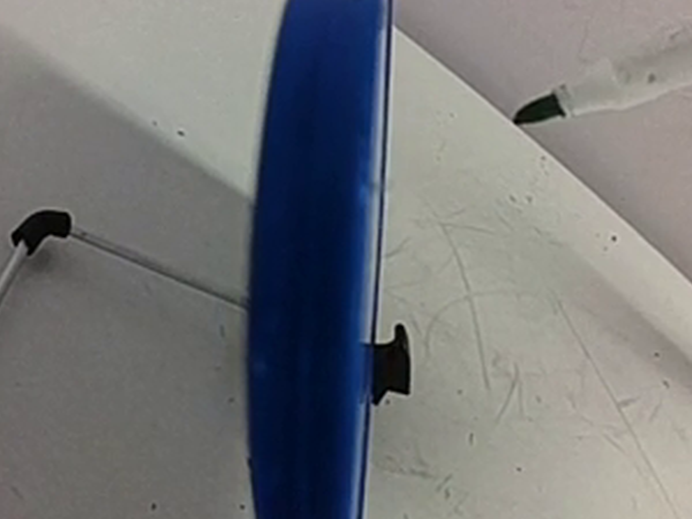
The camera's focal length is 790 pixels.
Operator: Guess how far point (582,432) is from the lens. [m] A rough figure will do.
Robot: 0.42 m or so.
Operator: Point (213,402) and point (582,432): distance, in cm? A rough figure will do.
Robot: Around 23 cm.
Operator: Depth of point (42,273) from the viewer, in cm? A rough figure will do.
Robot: It's roughly 29 cm from the lens.
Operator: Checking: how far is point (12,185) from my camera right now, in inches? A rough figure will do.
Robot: About 12 in from the camera.
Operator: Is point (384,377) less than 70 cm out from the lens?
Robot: yes
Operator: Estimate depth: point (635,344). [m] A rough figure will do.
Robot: That's 0.55 m.
